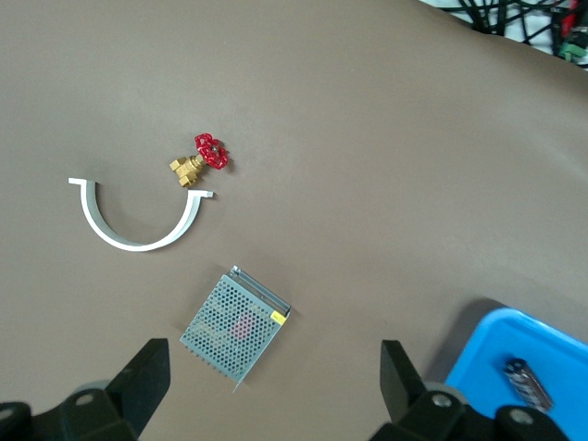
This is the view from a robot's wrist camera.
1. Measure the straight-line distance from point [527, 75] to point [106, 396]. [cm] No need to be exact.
Around 54 centimeters.
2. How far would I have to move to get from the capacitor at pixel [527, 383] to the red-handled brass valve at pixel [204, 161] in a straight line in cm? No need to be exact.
Approximately 50 centimeters.
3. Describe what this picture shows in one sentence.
A robot gripper's dark fingers are over a plain greyish-brown surface holding a small brass valve, a white half-ring clamp, a perforated metal box and a blue tray with a dark cylindrical part in it.
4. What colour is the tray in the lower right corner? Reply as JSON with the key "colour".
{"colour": "blue"}
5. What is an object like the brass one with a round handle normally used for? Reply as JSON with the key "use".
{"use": "controlling or shutting off the flow of a fluid through a pipe"}
